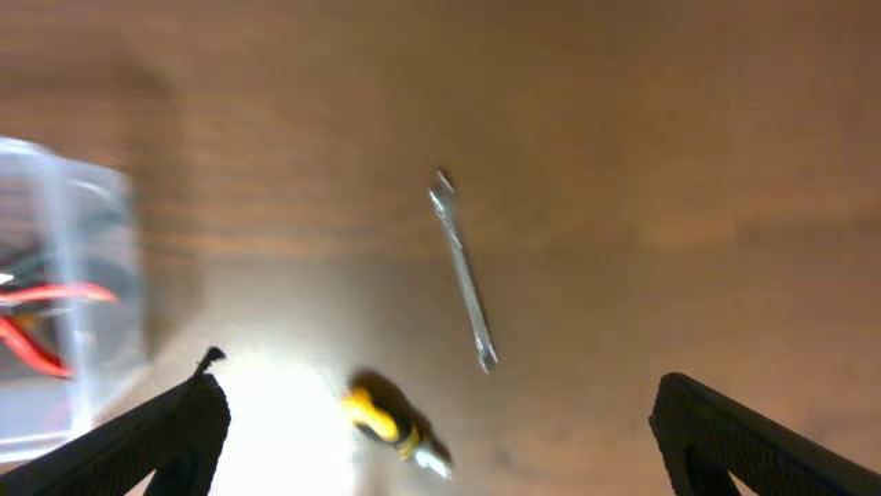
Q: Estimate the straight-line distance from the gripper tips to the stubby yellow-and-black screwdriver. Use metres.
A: My estimate: 0.288 meters.
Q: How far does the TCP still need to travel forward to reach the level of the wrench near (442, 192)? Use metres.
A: 0.286 meters along the approach axis.
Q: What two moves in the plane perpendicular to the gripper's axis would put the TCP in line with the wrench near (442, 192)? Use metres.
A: Aligning the claw with the wrench near (442, 192) in the gripper's own frame takes 0.003 meters right and 0.043 meters down.
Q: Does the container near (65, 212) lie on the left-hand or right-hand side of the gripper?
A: Left!
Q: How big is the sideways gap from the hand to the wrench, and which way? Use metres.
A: Roughly 0.003 meters right.
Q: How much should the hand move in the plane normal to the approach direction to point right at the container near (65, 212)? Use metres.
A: Move the gripper 0.285 meters left and 0.046 meters down.
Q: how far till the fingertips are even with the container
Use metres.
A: Around 0.244 meters forward.
